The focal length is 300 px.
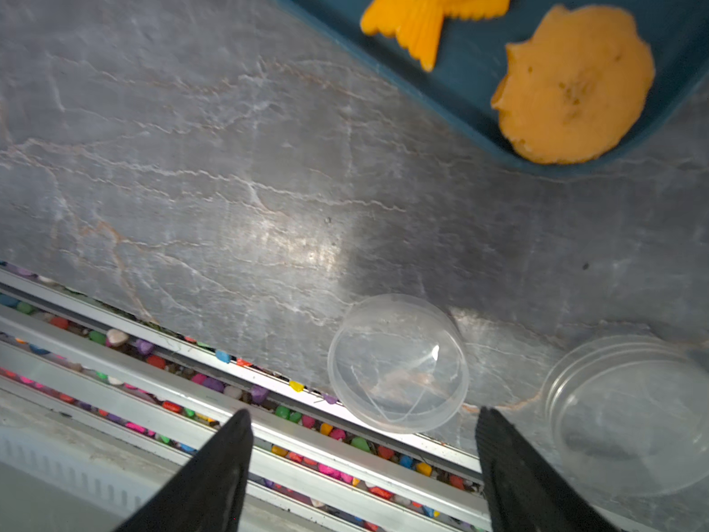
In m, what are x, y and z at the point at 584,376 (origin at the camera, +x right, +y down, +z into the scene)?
(0.103, 0.046, 0.133)

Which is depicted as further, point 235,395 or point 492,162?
point 235,395

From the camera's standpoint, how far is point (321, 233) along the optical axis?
13.8 cm

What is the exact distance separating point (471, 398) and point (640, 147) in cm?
11.9

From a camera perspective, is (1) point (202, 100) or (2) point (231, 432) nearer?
(2) point (231, 432)

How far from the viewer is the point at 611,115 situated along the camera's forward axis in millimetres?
87

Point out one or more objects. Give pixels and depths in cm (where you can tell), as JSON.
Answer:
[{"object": "table", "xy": [210, 182], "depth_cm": 14.2}, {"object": "clear domed lid", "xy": [397, 364]}]

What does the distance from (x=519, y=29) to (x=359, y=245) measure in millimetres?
92

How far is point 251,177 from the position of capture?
0.137 metres

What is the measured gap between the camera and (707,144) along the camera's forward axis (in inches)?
3.89

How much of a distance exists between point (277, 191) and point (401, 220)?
57 mm

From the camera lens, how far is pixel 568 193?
0.112 m

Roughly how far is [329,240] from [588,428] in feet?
0.482

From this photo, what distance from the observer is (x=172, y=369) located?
203 millimetres

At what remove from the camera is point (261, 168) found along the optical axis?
0.134 meters

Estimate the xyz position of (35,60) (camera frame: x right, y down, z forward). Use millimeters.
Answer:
(-146, -88, 141)

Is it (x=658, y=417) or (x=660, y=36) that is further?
(x=658, y=417)

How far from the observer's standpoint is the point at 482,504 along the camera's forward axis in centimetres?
17.9
